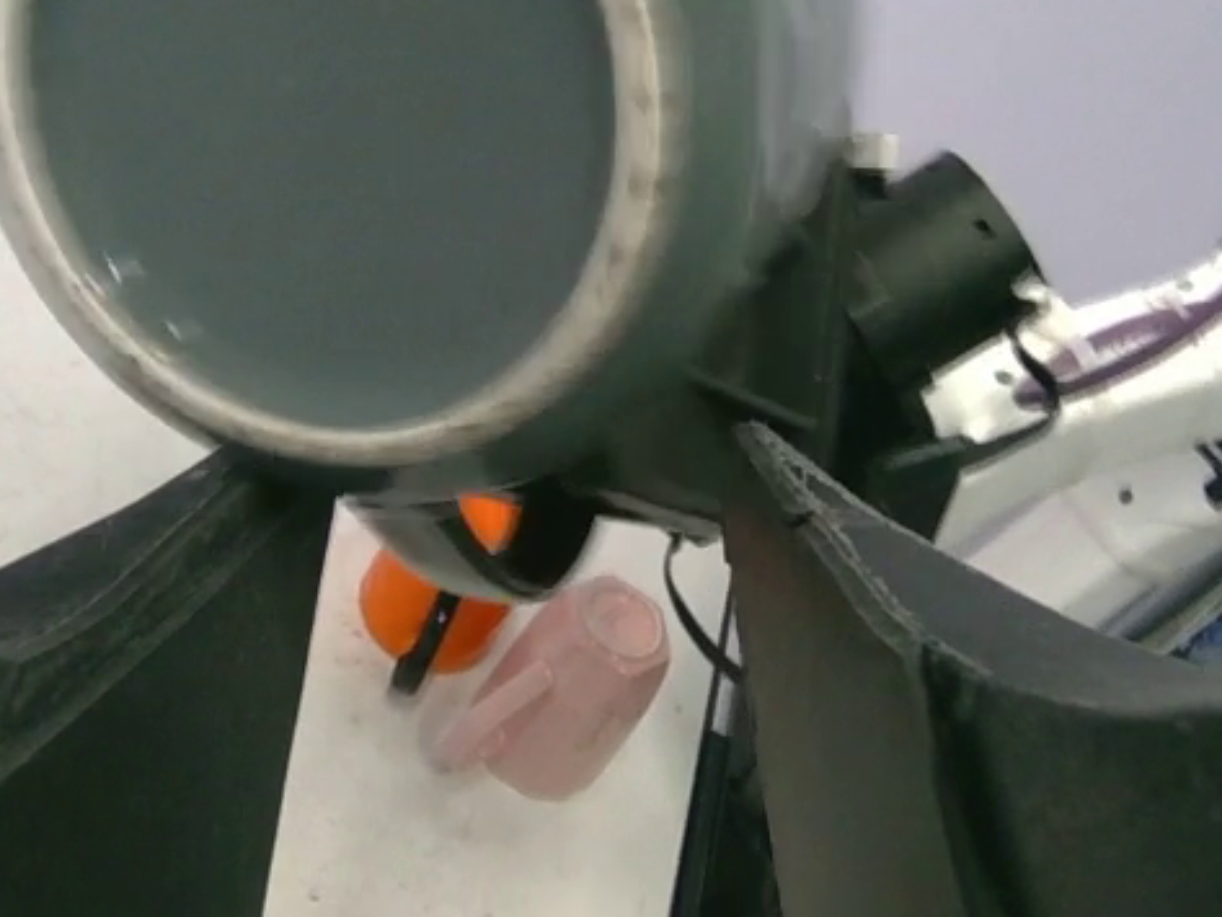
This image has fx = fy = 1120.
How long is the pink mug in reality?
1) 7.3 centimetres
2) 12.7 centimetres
2)
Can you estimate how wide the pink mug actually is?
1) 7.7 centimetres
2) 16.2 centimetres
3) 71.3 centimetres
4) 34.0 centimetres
1)
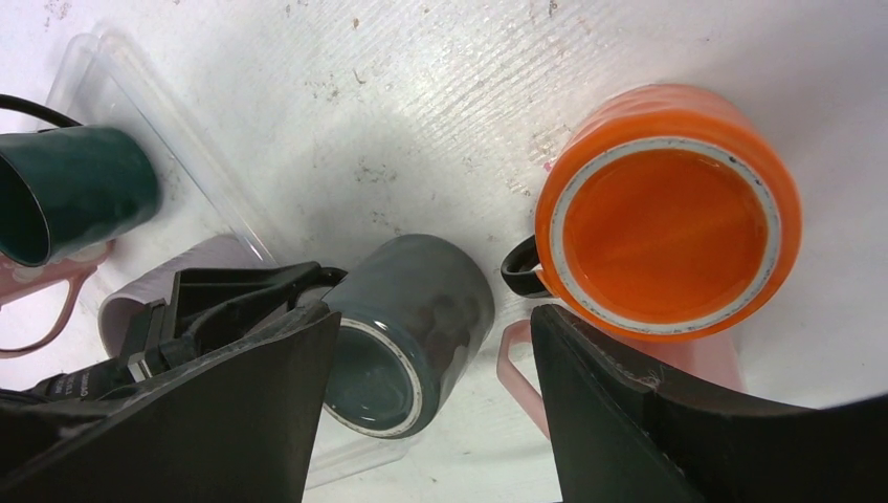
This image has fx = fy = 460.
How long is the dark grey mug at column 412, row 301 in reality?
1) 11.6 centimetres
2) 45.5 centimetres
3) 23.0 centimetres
1)
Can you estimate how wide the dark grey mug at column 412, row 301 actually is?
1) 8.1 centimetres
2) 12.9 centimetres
1)
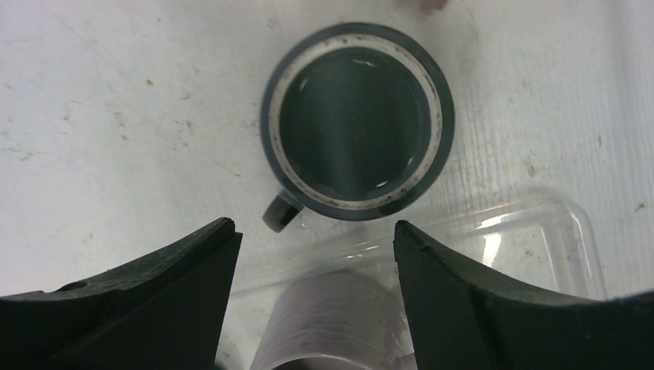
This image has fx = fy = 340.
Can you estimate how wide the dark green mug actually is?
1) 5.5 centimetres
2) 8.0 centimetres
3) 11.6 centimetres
2)
